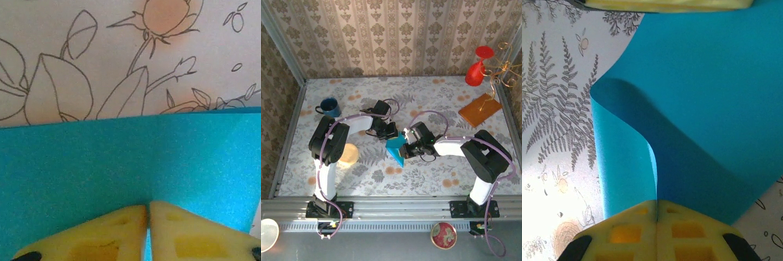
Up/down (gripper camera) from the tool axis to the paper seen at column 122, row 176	Up.
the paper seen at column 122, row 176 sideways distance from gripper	Left 0.007 m.
